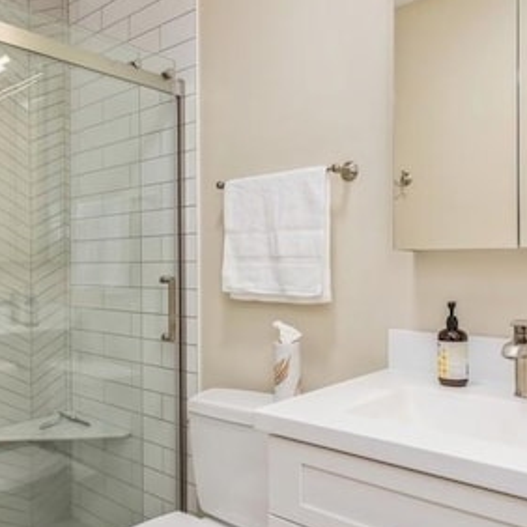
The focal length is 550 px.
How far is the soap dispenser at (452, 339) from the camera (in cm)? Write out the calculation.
Edges: (453, 301), (452, 387)
True size ~ 19.7 cm
Size in the image = sqrt((453 - 452)**2 + (387 - 301)**2) = 86 px
Distance = focal length * true size / size in the image = 550 * 19.7 / 86 = 126.0 cm
